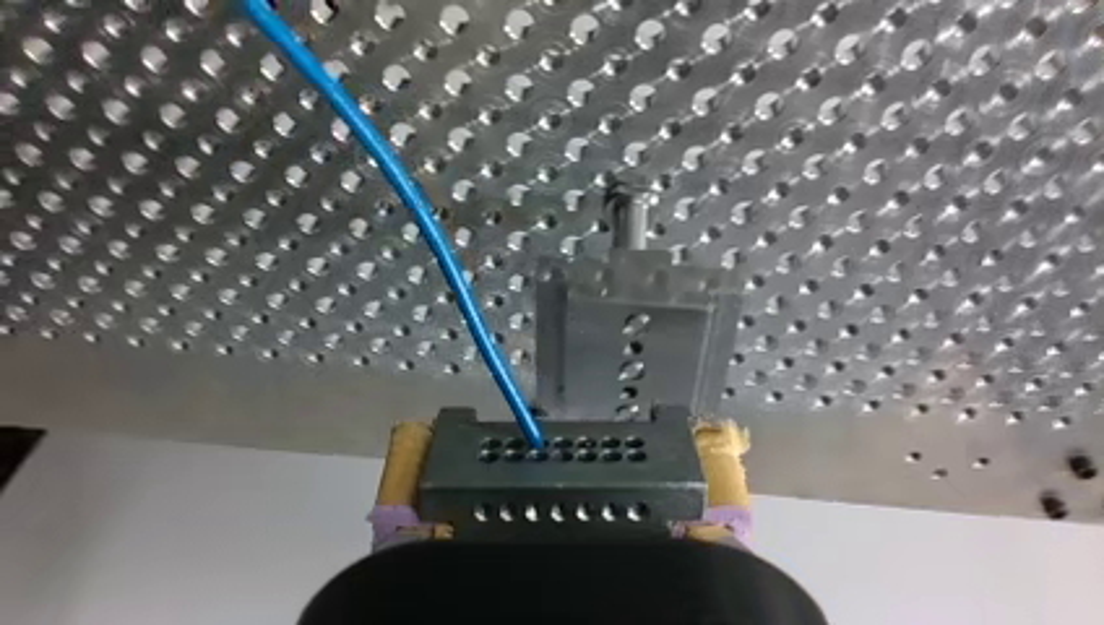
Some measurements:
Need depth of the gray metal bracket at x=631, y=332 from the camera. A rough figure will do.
17 cm
